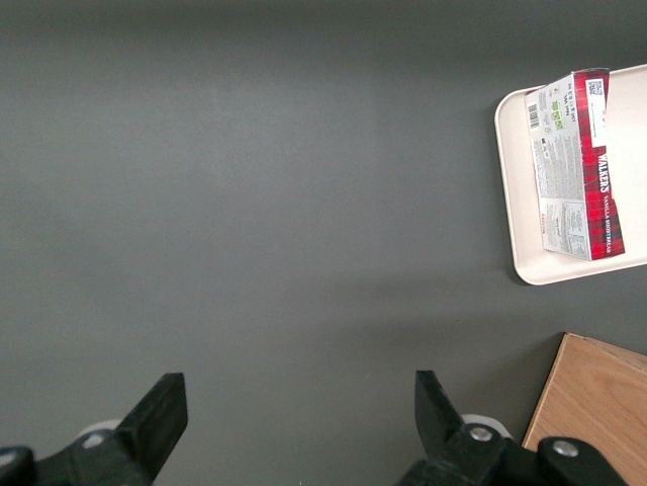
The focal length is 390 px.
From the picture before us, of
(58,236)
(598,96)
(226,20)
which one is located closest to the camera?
(598,96)

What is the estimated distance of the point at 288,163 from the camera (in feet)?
1.742

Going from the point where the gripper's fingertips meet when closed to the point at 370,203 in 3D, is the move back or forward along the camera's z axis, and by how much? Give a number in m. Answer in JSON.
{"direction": "forward", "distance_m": 0.376}

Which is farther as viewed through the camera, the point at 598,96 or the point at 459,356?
the point at 459,356

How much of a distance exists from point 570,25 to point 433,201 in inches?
11.37

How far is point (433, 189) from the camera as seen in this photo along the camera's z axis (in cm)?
53.8

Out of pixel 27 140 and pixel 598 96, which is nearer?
pixel 598 96

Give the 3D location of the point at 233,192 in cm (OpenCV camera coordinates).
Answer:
(-12.7, -7.6, 53.5)

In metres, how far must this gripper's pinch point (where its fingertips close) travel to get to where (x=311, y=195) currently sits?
0.394

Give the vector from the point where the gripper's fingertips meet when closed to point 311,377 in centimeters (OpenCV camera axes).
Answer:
(-0.9, 13.5, 40.6)

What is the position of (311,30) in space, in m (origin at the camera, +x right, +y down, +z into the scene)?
(-0.019, -0.284, 0.510)

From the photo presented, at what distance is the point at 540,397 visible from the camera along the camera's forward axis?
570 mm

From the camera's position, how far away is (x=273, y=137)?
20.73 inches

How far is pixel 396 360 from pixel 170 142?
0.439 metres

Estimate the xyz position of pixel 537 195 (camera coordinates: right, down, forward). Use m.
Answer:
(0.292, -0.072, 0.540)

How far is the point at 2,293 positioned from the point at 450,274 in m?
0.632

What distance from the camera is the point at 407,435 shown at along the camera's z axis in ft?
1.910

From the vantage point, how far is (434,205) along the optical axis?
21.28 inches

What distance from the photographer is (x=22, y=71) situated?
0.513m

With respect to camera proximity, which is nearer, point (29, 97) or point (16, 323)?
point (29, 97)

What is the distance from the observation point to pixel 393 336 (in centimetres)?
56.3

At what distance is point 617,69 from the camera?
0.520 m

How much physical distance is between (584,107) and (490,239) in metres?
0.194

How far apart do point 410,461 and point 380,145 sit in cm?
46.6

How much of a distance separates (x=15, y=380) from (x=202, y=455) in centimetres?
29.1

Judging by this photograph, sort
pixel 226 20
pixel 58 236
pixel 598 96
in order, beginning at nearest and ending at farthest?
pixel 598 96
pixel 226 20
pixel 58 236

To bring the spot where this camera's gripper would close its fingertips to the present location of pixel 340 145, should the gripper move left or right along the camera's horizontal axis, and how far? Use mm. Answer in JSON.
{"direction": "right", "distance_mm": 31}
